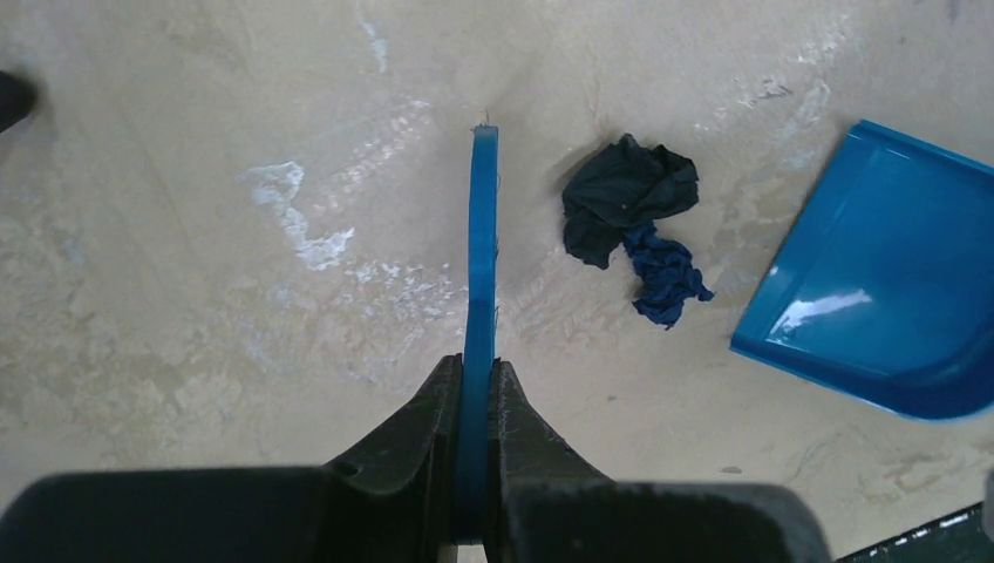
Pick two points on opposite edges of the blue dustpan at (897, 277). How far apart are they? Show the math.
Actual size ~ 13.3 cm
Opposite edges: (853, 395), (945, 150)
Size in pixels = sqrt((945 - 853)**2 + (395 - 150)**2) = 262 px
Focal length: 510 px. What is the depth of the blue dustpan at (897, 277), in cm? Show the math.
Distance = focal length * actual size / size in pixels = 510 * 13.3 / 262 = 25.9 cm
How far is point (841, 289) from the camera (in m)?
0.262
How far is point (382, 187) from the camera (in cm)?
23.7
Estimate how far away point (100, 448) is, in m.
0.314
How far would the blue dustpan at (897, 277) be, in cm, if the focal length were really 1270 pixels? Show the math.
Distance = focal length * actual size / size in pixels = 1270 * 13.3 / 262 = 64.5 cm
